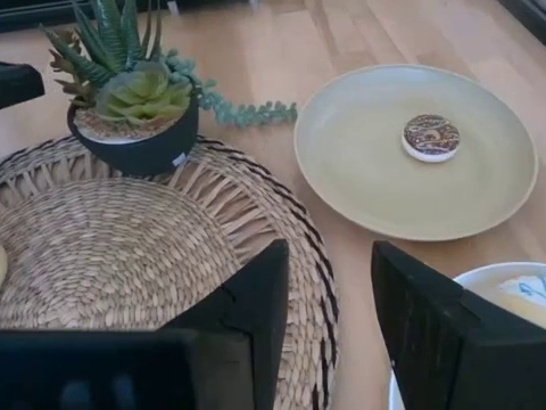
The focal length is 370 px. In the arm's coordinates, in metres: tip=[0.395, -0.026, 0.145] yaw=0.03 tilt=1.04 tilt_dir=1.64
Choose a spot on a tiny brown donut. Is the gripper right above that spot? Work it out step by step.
Tiny brown donut: pixel (431, 138)
Going straight down, the gripper lands at: (326, 385)
Gap right in the picture: about 0.100 m
Gap up in the picture: about 0.188 m
Picture right, in the arm's axes = (cos(yaw), sin(yaw)) = (cos(0.03), sin(0.03)) = (1.000, 0.030)
Picture up, in the arm's axes = (-sin(yaw), cos(yaw)) = (-0.030, 1.000)
Move = gap right * picture right + gap up * picture up = 0.100 * (1.000, 0.030) + 0.188 * (-0.030, 1.000) = (0.094, 0.191) m
Goal = tip + move = (0.395, -0.026) + (0.094, 0.191) = (0.489, 0.165) m
Distance to move = sqrt(0.094^2 + 0.191^2) = 0.213 m
Lined up (within 0.02 m)? 0.213 >= 0.02, so no
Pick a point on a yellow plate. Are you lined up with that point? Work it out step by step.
Yellow plate: pixel (416, 201)
Going straight down, the gripper lands at: (326, 385)
Gap right in the picture: about 0.079 m
Gap up in the picture: about 0.134 m
Picture right, in the arm's axes = (cos(yaw), sin(yaw)) = (cos(0.03), sin(0.03)) = (1.000, 0.030)
Picture up, in the arm's axes = (-sin(yaw), cos(yaw)) = (-0.030, 1.000)
Move = gap right * picture right + gap up * picture up = 0.079 * (1.000, 0.030) + 0.134 * (-0.030, 1.000) = (0.075, 0.136) m
Goal = tip + move = (0.395, -0.026) + (0.075, 0.136) = (0.470, 0.110) m
Distance to move = sqrt(0.075^2 + 0.136^2) = 0.155 m
Lined up (within 0.02 m)? 0.155 >= 0.02, so no
